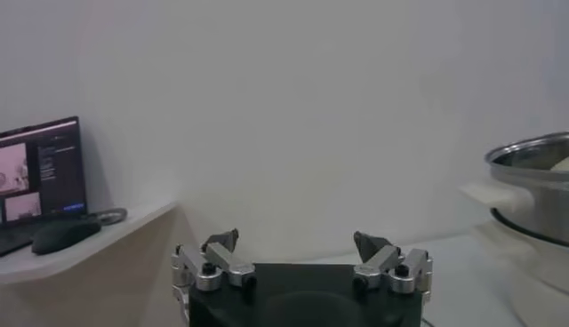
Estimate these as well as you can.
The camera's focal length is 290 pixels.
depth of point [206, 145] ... 68.4 cm
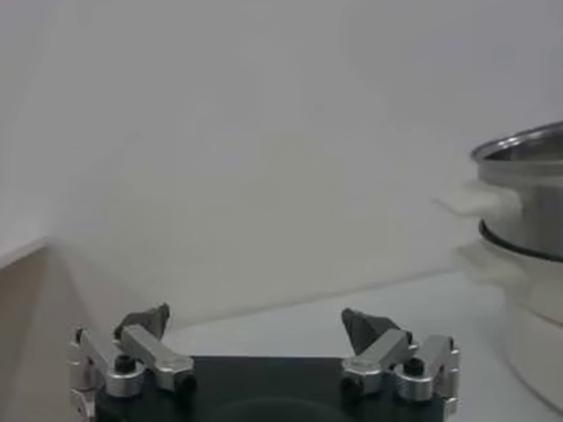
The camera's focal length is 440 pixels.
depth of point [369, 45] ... 64.3 cm
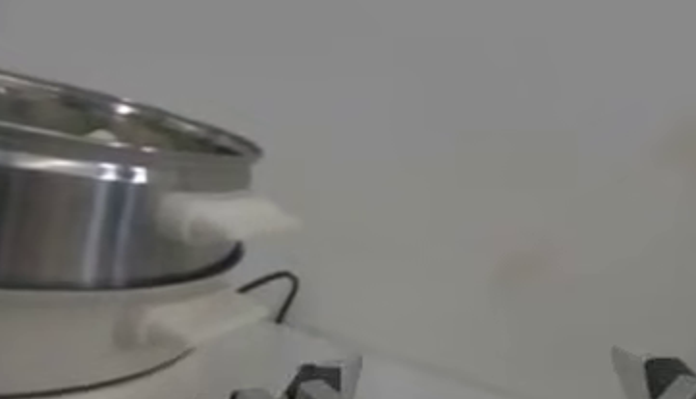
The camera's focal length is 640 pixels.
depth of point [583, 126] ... 63.4 cm
